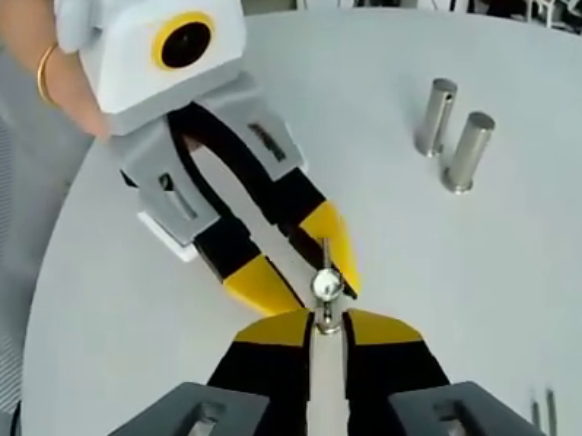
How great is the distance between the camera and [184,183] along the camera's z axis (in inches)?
5.23

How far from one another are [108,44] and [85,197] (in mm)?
220

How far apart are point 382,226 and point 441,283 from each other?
0.056m

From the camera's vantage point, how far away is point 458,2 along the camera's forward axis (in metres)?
1.375

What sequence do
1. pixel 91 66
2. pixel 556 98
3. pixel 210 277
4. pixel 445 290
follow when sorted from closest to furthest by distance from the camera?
pixel 91 66
pixel 445 290
pixel 210 277
pixel 556 98

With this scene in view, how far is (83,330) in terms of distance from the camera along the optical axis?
17.9cm

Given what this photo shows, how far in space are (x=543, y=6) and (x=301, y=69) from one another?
2.284 metres

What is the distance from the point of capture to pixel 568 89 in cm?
27.7

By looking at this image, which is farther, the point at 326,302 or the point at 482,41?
the point at 482,41

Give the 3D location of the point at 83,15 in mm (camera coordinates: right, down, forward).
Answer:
(-84, -74, 80)

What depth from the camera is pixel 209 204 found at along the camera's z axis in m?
0.133

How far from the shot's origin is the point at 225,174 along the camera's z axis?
0.808 feet

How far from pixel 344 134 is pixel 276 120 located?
0.118 metres

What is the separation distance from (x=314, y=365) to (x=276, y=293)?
62 millimetres

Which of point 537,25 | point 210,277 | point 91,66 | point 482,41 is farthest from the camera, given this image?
point 537,25

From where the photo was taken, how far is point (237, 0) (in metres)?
0.099

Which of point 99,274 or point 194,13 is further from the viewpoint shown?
point 99,274

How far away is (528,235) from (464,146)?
0.089 metres

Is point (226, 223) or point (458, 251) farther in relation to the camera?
point (458, 251)

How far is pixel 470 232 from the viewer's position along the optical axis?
7.60 inches

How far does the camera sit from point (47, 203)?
0.892ft

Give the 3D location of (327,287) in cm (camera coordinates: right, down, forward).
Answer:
(1.5, 2.9, 12.4)

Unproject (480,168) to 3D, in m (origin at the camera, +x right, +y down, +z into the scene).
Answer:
(0.159, -0.037, 0.222)
